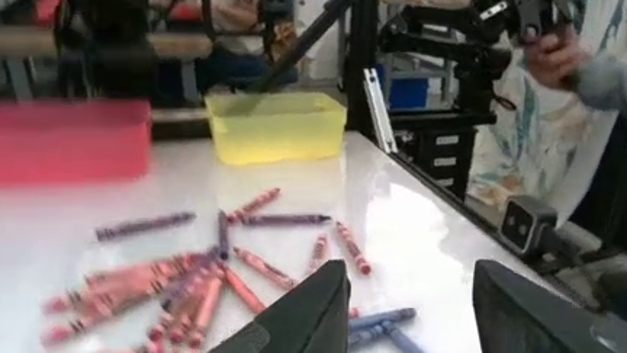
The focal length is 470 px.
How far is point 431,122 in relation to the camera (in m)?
0.933

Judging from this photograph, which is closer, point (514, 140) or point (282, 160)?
point (282, 160)

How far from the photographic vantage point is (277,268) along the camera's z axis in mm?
428

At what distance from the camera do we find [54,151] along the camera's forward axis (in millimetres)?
608

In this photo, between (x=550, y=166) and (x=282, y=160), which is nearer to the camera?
(x=282, y=160)

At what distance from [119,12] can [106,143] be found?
15.8cm

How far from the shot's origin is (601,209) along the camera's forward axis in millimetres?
1989

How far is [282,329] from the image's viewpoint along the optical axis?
2.85 inches

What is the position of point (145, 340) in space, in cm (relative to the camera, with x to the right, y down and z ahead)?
(-11.4, 11.2, 32.8)

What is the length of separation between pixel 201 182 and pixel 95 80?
21.2 cm

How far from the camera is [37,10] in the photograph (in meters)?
0.550

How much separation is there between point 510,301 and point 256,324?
0.145 feet

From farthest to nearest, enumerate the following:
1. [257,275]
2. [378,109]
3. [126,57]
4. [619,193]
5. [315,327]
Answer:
[619,193] → [378,109] → [126,57] → [257,275] → [315,327]

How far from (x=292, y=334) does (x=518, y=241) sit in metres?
0.423

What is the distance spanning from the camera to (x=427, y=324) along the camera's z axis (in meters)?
0.353

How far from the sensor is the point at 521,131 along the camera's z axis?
237.4 cm

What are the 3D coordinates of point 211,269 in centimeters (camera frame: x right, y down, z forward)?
(-8.7, 8.1, 41.5)

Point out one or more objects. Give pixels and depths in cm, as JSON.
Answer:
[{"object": "crayons", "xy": [190, 292], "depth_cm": 38.1}]
